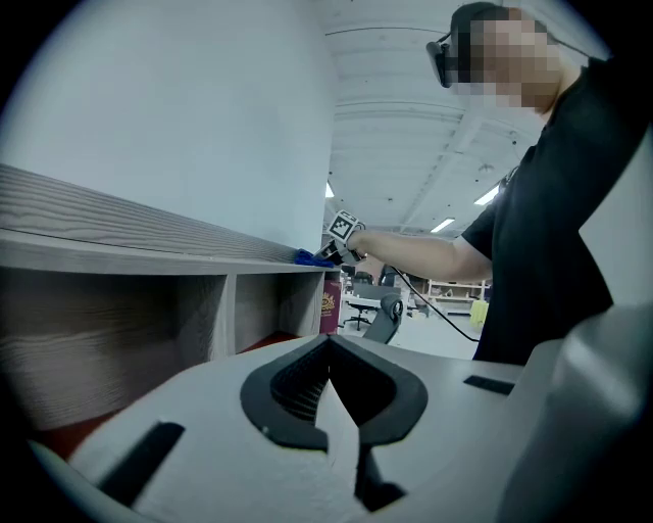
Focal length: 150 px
Q: How far off is the surface at (353, 181) from whoever took this picture?
A: 14.5 ft B: 8.7 ft
A: B
Q: How far apart, point to point, are the surface at (415, 308) and the surface at (353, 181)?
A: 13.5 ft B: 28.6 ft
A: A
Q: Distance between the surface at (391, 160) and the surface at (314, 198) please
A: 4.0 ft B: 6.6 ft
A: B
Q: How far is the surface at (415, 308) from where the picture was taken?
A: 7.0 ft B: 14.1 ft
A: B
Q: Need depth of the surface at (208, 194) from the camera.
A: 0.5 ft B: 0.7 ft
A: B
Q: The surface at (295, 232) — depth?
A: 3.1 ft B: 1.0 ft C: 1.7 ft D: 5.4 ft
A: C
